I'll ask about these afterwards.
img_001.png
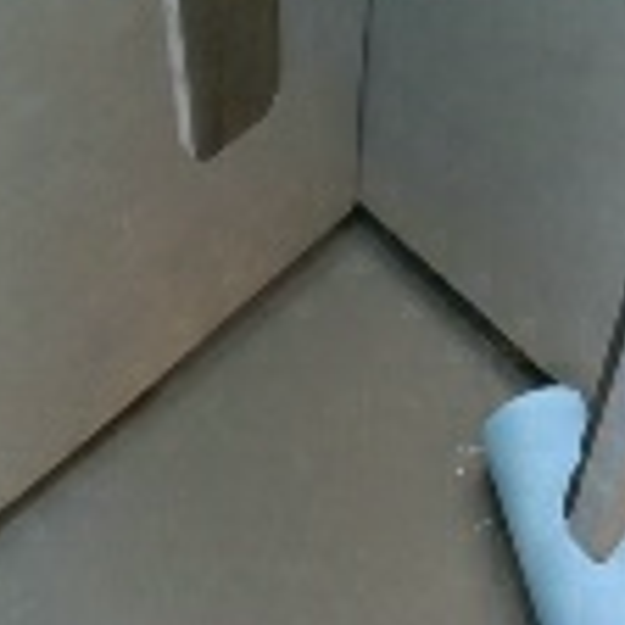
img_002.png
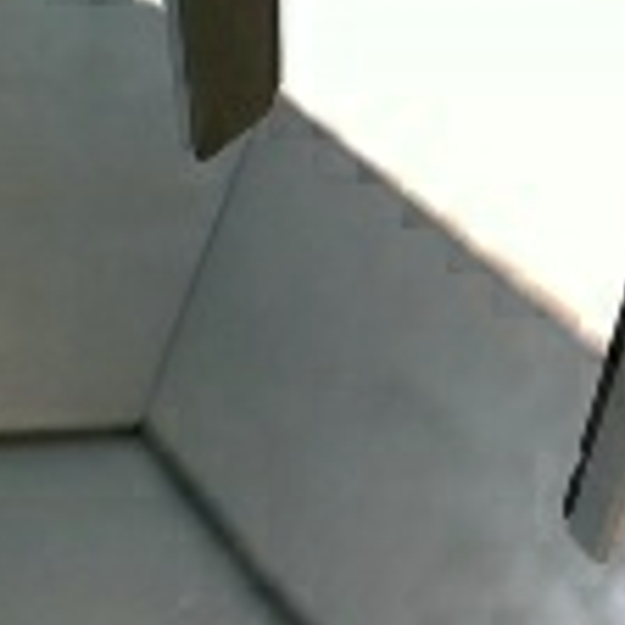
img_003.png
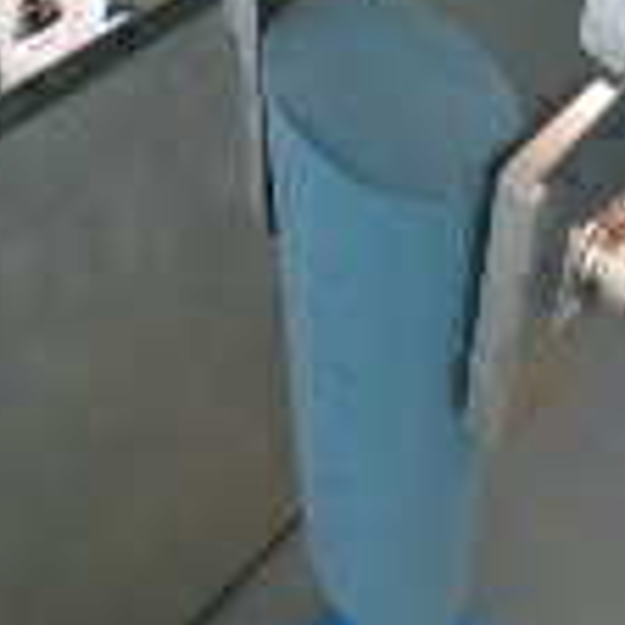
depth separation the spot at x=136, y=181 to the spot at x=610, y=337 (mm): 123
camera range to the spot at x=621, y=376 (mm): 568
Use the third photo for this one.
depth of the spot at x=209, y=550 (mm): 465
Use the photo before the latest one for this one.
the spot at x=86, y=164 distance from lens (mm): 511
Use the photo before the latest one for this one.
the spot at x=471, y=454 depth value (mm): 462
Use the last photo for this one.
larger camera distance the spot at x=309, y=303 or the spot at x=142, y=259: spot at x=142, y=259
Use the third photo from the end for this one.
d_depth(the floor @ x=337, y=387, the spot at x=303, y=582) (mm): 50
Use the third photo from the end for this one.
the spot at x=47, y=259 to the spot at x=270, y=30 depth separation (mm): 188
